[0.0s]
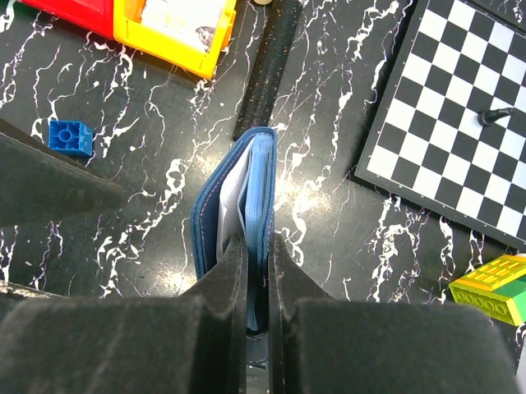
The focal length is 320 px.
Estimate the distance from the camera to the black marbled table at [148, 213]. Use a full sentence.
From where the picture was taken, the black marbled table at [148, 213] is about 0.400 meters away.

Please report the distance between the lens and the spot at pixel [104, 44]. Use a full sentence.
The distance between the lens and the spot at pixel [104, 44] is 0.397 meters.

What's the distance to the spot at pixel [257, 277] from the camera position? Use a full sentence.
The image puts the spot at pixel [257, 277] at a depth of 0.117 meters.

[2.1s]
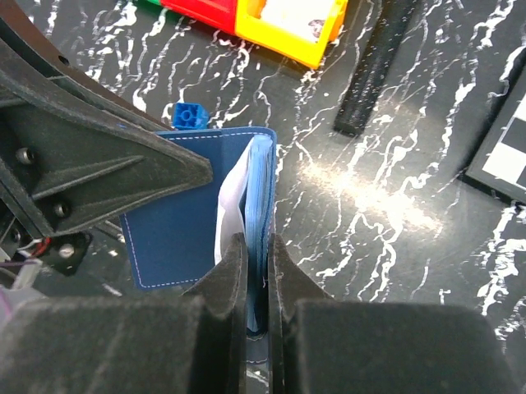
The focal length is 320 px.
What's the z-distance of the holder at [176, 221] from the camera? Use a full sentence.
The holder at [176, 221] is at a depth of 0.185 meters.

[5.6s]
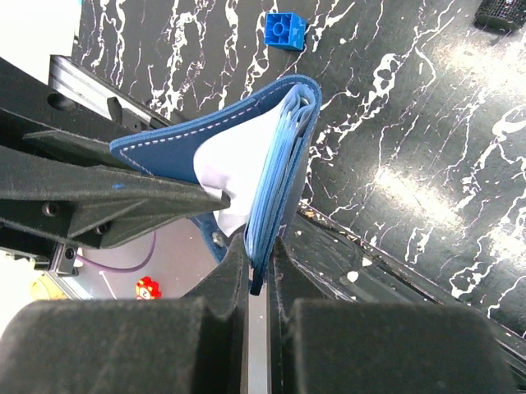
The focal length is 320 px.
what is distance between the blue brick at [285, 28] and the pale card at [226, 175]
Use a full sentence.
The blue brick at [285, 28] and the pale card at [226, 175] sit about 0.285 meters from each other.

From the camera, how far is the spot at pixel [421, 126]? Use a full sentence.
The z-distance from the camera to the spot at pixel [421, 126] is 0.343 meters.

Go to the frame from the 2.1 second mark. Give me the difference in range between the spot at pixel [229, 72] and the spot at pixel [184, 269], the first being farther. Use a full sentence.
Depth-wise, the spot at pixel [229, 72] exceeds the spot at pixel [184, 269] by 0.249 meters.

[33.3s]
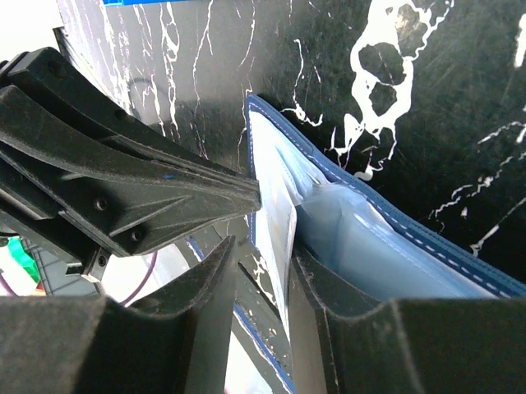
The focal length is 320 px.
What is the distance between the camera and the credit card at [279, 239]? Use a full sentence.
The estimated depth of the credit card at [279, 239] from the camera is 0.149 meters.

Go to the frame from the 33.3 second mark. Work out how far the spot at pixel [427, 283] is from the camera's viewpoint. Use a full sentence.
The camera is separated from the spot at pixel [427, 283] by 0.100 meters.

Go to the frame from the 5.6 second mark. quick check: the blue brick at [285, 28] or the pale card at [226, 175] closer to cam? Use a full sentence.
Between the blue brick at [285, 28] and the pale card at [226, 175], the lens is nearest to the pale card.

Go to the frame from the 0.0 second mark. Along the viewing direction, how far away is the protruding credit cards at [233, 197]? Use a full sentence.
The protruding credit cards at [233, 197] lie at roughly 0.136 meters from the camera.

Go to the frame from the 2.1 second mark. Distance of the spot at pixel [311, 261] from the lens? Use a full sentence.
As far as I can tell, the spot at pixel [311, 261] is 0.415 meters from the camera.

